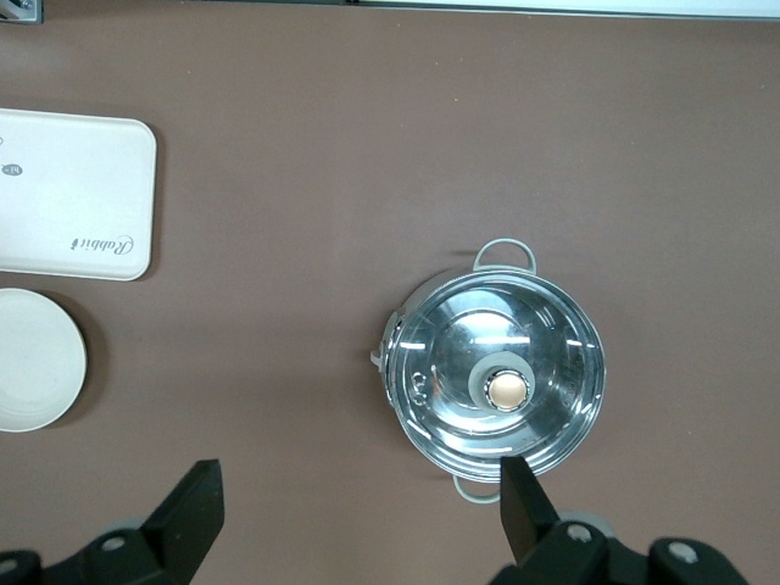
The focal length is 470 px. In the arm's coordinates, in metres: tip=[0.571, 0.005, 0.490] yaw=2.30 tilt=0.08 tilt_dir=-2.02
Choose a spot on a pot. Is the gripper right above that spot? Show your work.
Pot: at (489, 360)
Where the gripper would land: (391, 331)
Error right in the picture ≈ 0.104 m
Error up in the picture ≈ -0.025 m
Picture right, in the arm's axes = (cos(yaw), sin(yaw)) = (cos(2.30), sin(2.30)) = (-0.666, 0.746)
Picture up, in the arm's axes = (-sin(yaw), cos(yaw)) = (-0.746, -0.666)
Move = error right × picture right + error up × picture up = 0.104 × (-0.666, 0.746) + (-0.025) × (-0.746, -0.666) = (-0.051, 0.094) m
Goal = tip + move = (0.571, 0.005) + (-0.051, 0.094) = (0.520, 0.099) m
Length of the move = √((-0.051)² + 0.094²) = 0.107 m
Lined up (within 0.02 m)? 0.107 ≥ 0.02, so no
